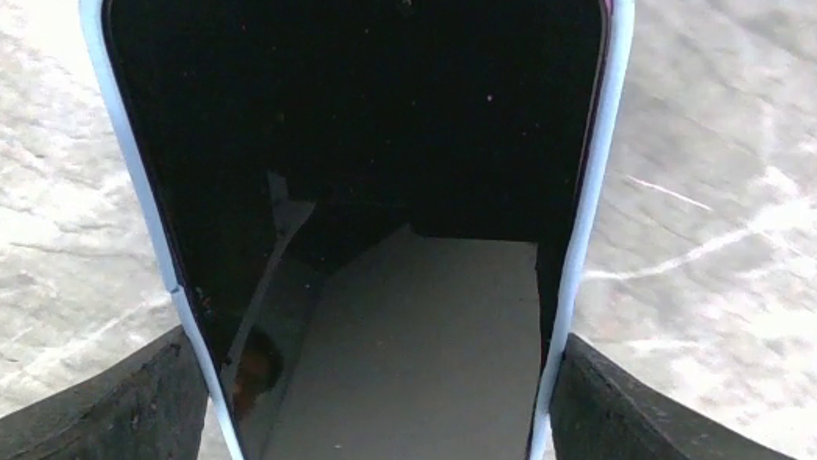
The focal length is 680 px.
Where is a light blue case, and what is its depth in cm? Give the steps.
Pixel: (360, 195)
Opposite edges: (144, 213), (596, 213)
Apparent size = 596 - 144 = 452 px
True size: about 7.5 cm
Depth = focal length * true size / apparent size = 680 * 7.5 / 452 = 11.3 cm
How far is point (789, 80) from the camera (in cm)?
18.0
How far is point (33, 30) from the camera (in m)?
0.15
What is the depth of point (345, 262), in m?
0.12
